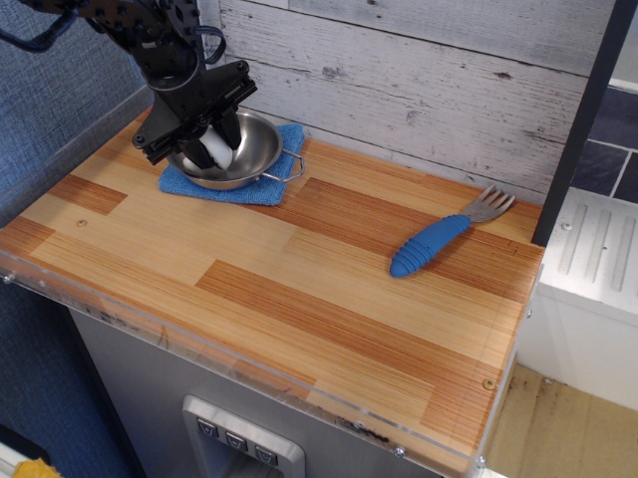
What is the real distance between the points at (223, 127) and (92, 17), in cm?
15.8
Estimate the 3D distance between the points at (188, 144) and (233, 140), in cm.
4.6
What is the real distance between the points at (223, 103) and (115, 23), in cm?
12.8
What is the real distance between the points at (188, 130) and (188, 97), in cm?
4.1
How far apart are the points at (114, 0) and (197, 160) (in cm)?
18.3
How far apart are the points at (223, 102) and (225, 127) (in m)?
0.020
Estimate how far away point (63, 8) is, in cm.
31.1
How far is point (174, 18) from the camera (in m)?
0.353
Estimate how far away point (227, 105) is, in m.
0.460
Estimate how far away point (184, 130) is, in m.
0.455
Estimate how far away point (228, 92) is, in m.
0.468
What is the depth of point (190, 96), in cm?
42.4
